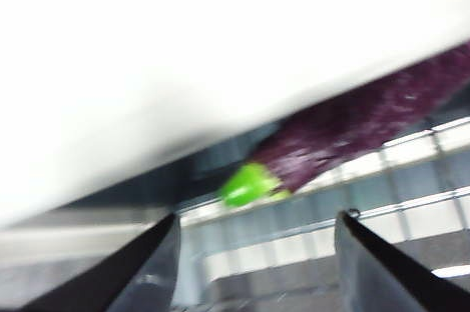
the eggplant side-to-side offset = Right: 46 mm
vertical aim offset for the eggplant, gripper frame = Up: 20 mm
